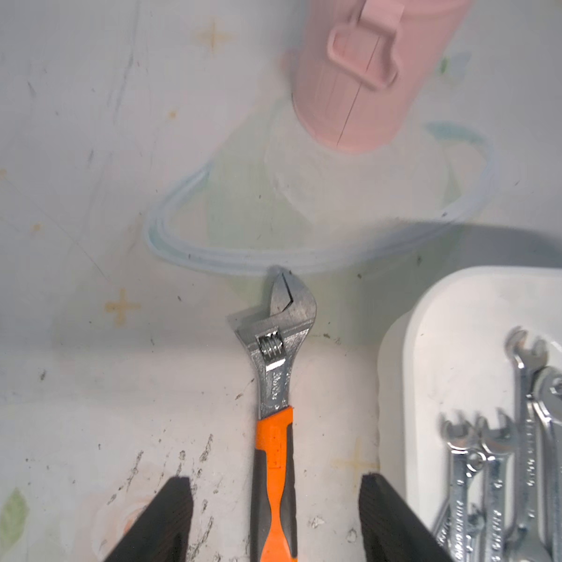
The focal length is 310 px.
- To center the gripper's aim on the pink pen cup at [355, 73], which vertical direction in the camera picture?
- Up.
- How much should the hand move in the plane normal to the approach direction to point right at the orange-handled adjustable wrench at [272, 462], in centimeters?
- 0.2 cm to the left, 8.1 cm down.
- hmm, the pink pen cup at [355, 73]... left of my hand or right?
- Right.
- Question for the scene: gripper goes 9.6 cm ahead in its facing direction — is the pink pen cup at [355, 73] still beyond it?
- Yes.
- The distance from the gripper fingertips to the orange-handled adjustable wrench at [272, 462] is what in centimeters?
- Around 10.4 cm.
